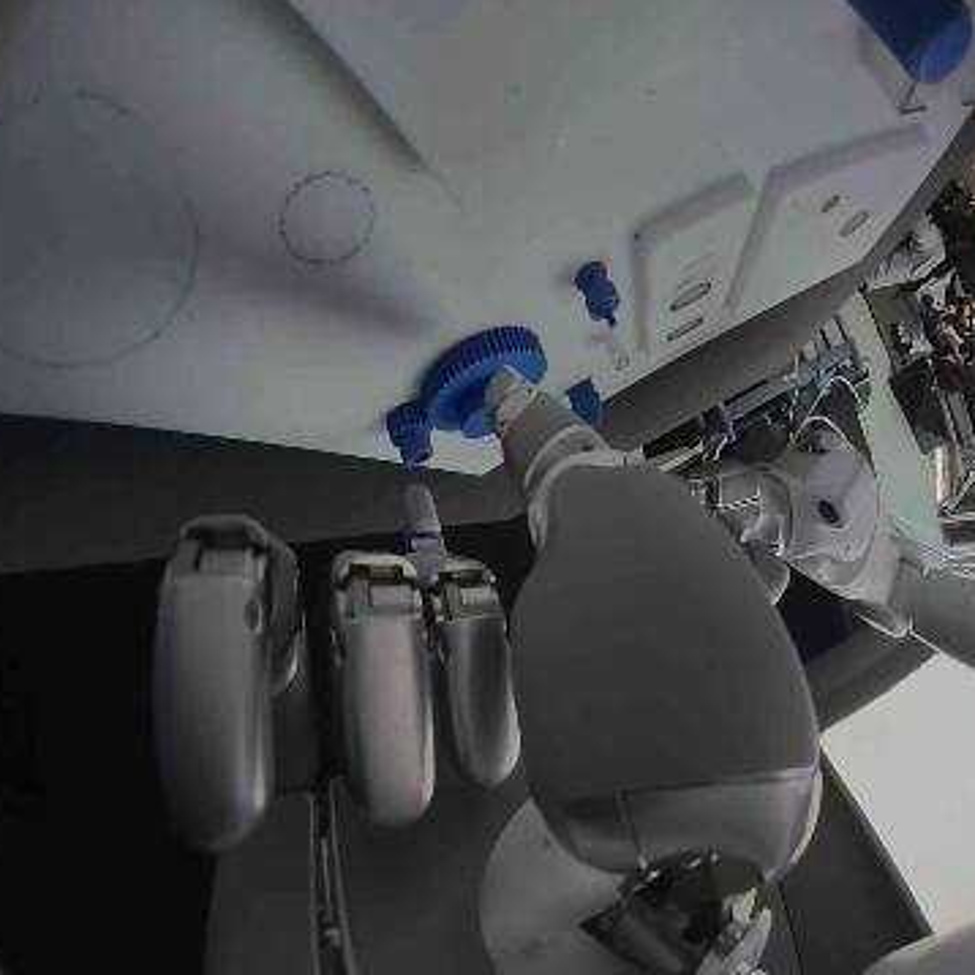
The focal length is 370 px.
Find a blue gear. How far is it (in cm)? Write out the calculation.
Pixel: (458, 379)
Opposite edges: (433, 425), (528, 331)
Size in pixels = √((528 − 433)² + (425 − 331)²) = 134 px
True size ≈ 5.5 cm
Depth = focal length × true size / size in pixels = 370 × 5.5 / 134 = 15.2 cm
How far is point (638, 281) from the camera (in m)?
0.146
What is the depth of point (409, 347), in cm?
12.9
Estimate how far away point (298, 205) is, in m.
0.061
